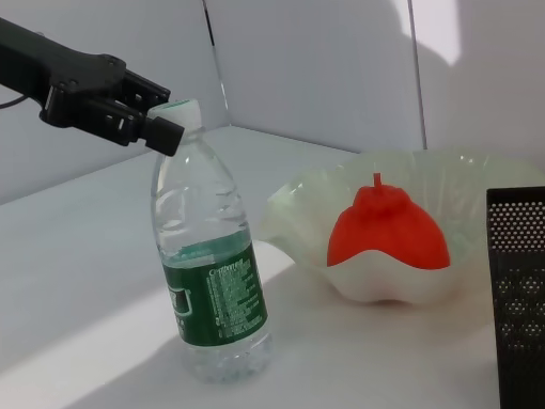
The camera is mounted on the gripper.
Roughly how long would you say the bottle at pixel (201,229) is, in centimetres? close to 17.9 cm
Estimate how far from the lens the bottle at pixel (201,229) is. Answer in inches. Around 15.0 in.
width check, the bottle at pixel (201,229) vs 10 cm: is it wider No
